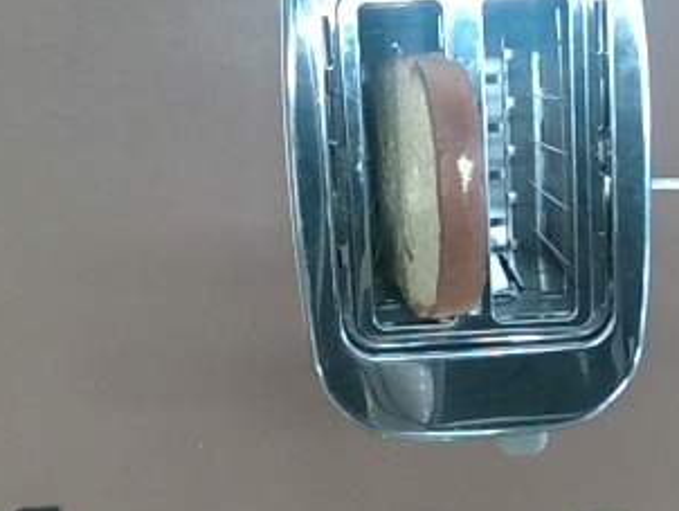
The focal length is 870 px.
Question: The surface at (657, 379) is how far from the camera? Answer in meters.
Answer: Its depth is about 0.565m.

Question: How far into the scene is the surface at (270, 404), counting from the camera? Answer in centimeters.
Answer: 58.6cm or so.

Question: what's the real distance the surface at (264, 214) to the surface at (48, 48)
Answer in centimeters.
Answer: Estimated: 17.1cm.

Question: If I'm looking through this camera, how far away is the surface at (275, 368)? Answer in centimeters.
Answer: That's 58.1cm.

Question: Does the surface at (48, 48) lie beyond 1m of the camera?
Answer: Nope

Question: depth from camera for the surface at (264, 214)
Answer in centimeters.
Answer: It's about 56.2cm away.

